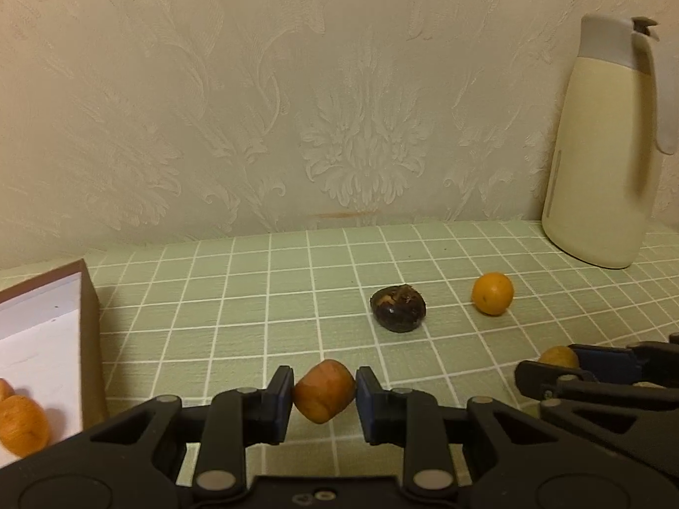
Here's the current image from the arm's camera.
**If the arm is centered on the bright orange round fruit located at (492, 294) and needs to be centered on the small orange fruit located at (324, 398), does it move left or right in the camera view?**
left

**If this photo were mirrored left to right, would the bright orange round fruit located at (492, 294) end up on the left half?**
yes

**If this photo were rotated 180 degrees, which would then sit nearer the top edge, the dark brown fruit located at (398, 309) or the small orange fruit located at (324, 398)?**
the small orange fruit

